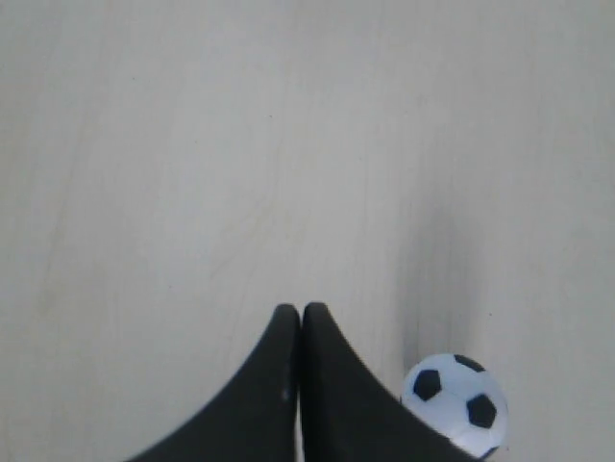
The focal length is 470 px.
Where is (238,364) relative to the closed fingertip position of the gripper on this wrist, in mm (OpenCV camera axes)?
(-24, 23, 50)

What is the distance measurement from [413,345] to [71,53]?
0.599 ft

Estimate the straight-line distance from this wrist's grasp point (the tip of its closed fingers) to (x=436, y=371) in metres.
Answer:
0.059

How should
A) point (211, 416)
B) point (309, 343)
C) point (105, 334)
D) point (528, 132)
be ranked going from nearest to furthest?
point (211, 416)
point (309, 343)
point (105, 334)
point (528, 132)

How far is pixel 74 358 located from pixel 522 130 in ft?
0.704

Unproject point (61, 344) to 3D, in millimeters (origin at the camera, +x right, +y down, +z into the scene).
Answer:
(-82, 45, 162)

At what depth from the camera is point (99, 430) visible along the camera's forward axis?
15.5 cm

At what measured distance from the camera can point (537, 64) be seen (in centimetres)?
24.8

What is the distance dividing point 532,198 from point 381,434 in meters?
0.183

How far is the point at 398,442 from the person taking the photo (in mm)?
63

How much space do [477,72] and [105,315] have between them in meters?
0.201

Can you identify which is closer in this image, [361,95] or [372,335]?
[372,335]

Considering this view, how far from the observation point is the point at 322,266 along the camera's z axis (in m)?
0.188

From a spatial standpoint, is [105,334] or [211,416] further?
[105,334]

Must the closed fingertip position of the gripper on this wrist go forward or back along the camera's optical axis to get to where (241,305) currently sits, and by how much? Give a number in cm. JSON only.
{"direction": "forward", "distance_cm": 5.7}

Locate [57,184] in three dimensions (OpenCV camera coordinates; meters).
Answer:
(-0.093, -0.010, 0.179)

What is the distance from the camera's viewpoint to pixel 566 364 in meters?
0.194

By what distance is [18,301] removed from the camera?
164mm

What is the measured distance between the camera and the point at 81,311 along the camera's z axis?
16.6cm

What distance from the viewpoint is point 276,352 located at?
0.296 ft

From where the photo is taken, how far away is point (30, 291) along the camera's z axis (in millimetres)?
165

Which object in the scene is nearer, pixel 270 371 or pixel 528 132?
pixel 270 371

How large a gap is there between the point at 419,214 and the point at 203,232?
0.300ft

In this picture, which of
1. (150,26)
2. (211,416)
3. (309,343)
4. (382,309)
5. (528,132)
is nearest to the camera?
(211,416)

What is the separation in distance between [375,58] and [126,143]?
0.398 ft

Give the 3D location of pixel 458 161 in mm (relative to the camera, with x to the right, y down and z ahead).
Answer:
(70, -23, 218)

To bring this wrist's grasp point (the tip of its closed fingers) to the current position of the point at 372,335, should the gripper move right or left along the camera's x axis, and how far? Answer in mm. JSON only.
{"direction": "right", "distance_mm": 26}
